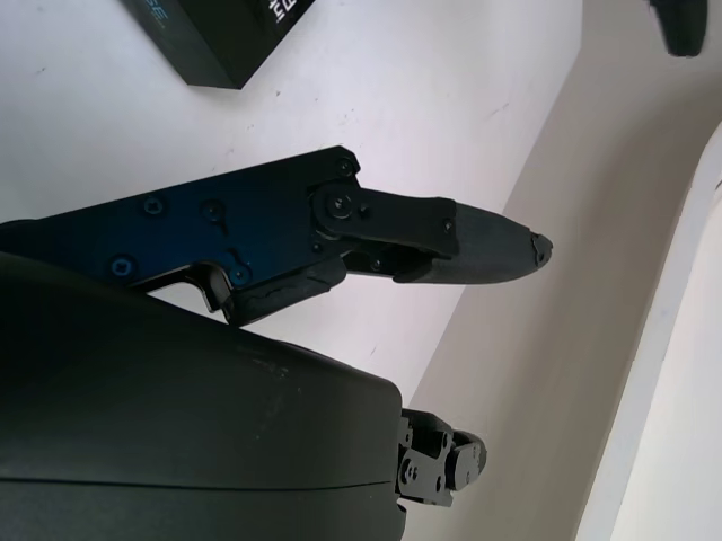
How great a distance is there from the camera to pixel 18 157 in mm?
175

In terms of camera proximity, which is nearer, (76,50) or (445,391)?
(76,50)

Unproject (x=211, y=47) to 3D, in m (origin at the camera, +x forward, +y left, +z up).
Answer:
(0.186, 0.067, 0.095)

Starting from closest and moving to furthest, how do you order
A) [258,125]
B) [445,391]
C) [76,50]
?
[76,50], [258,125], [445,391]

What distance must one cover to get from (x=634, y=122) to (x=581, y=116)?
0.136 metres

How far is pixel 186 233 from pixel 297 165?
2.6cm

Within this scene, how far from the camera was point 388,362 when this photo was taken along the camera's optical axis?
1.738ft

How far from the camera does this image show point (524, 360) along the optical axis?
0.910m

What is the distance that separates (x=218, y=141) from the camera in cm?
24.8

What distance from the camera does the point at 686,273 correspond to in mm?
672

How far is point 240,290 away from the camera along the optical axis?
0.261 ft

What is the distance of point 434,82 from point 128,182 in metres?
0.308

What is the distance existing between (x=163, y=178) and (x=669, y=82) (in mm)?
1123

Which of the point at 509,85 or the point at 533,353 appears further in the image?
the point at 533,353

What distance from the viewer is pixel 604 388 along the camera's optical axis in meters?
0.835

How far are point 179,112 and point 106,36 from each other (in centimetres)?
4.5

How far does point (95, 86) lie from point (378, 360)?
0.387m

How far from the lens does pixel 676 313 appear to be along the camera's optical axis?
65.5cm

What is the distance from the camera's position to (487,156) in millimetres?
596

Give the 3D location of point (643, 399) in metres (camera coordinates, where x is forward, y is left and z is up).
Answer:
(0.627, -0.390, -0.183)

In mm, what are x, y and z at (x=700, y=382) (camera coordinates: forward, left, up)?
(766, -575, -194)

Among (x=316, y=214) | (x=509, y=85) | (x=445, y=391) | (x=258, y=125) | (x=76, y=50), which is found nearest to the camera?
(x=316, y=214)

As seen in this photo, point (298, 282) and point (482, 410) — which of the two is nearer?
point (298, 282)
